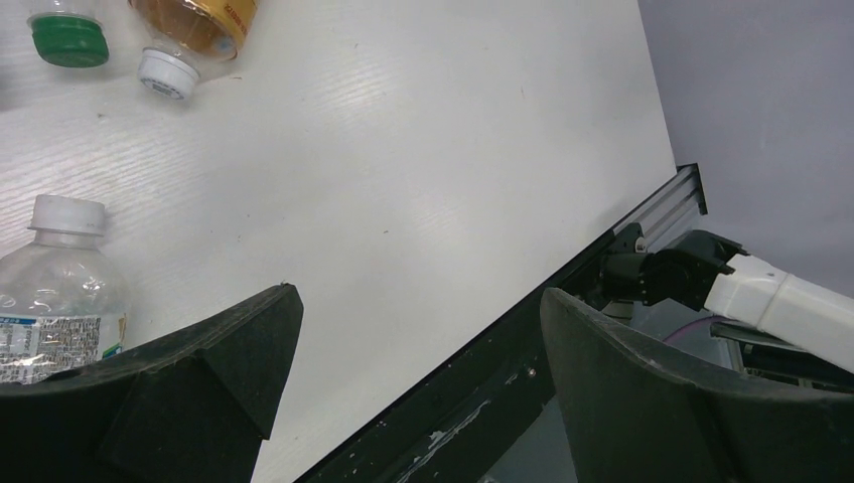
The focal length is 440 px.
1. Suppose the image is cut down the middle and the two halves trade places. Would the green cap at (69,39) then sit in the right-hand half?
yes
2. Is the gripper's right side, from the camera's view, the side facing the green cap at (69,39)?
no
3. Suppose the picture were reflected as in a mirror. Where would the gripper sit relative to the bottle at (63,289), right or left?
left
